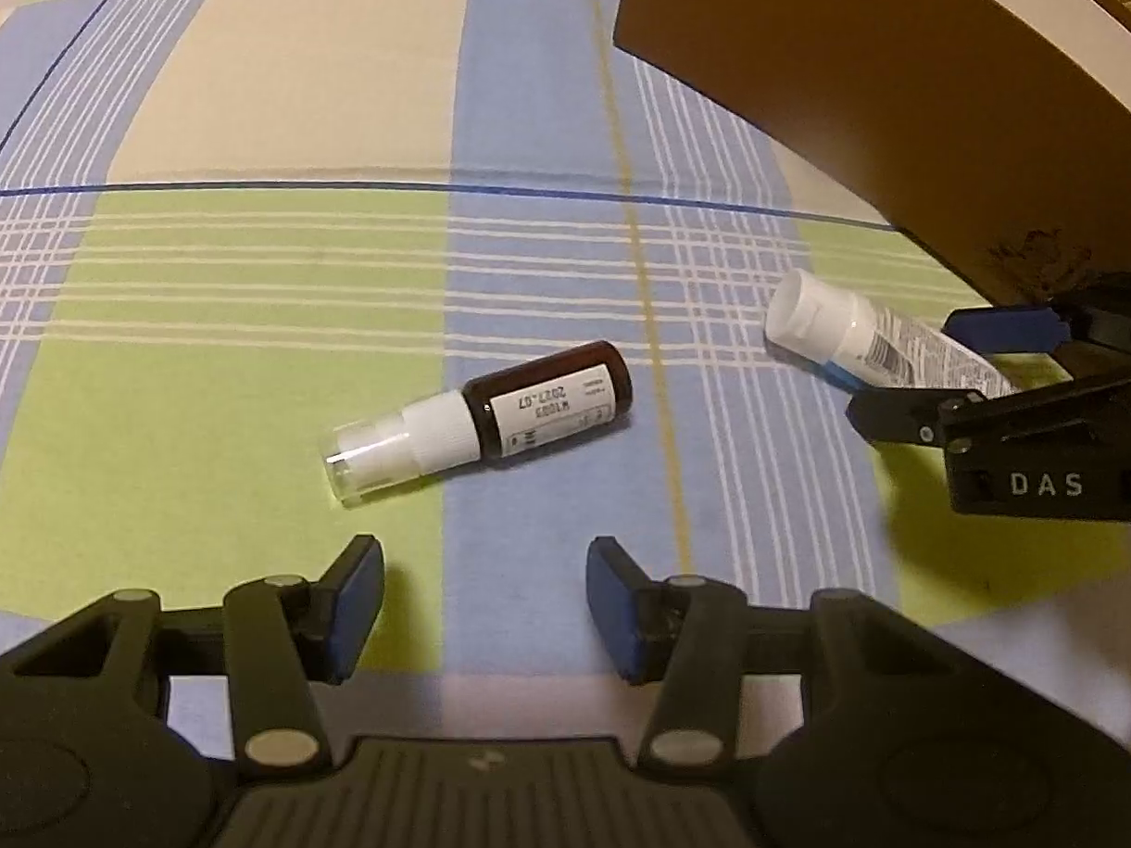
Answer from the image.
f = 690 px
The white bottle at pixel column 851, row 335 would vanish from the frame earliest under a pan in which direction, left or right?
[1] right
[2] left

[2]

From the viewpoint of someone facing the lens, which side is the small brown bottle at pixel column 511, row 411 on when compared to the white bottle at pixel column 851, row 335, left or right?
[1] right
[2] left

[1]

